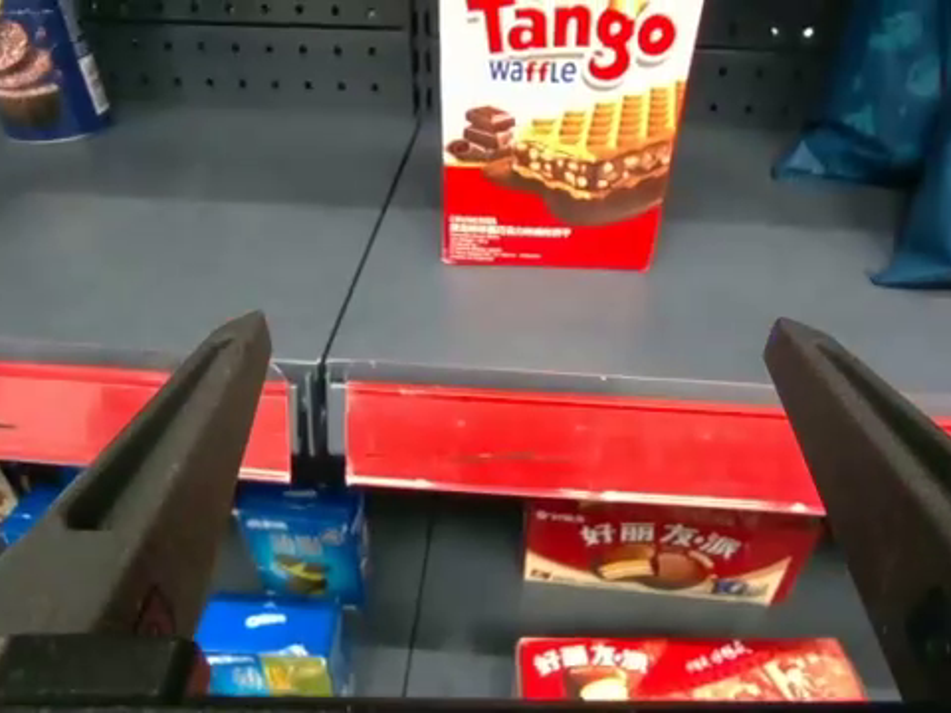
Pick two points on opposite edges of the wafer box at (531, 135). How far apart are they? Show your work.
True size: about 10.8 cm
Edge pixels: (440, 135), (676, 135)
Size in the image = 676 - 440 = 236 px
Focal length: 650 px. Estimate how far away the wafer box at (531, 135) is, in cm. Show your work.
Distance from the camera = focal length * true size / size in the image = 650 * 10.8 / 236 = 29.7 cm
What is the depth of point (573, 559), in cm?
65.4
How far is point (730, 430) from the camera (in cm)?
25.3
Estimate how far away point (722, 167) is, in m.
0.441
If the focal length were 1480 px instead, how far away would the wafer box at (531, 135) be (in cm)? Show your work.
Distance from the camera = focal length * true size / size in the image = 1480 * 10.8 / 236 = 67.7 cm
